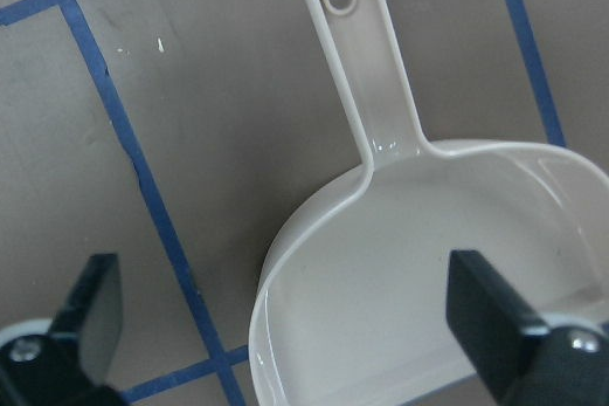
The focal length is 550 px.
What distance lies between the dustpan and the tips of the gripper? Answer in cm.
20.4 cm
